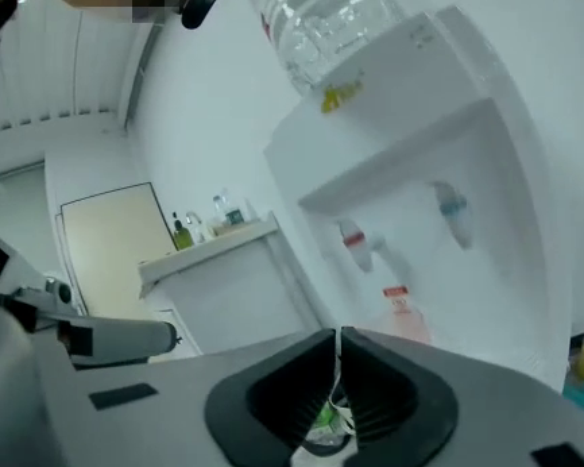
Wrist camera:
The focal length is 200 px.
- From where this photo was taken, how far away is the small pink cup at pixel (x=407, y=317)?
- It's about 23.4 centimeters away.
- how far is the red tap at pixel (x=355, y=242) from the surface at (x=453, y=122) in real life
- About 15.0 centimeters, straight-line.
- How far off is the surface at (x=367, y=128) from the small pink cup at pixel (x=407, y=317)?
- Roughly 24.1 centimeters in a straight line.
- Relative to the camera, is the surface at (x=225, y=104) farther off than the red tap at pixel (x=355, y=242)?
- yep
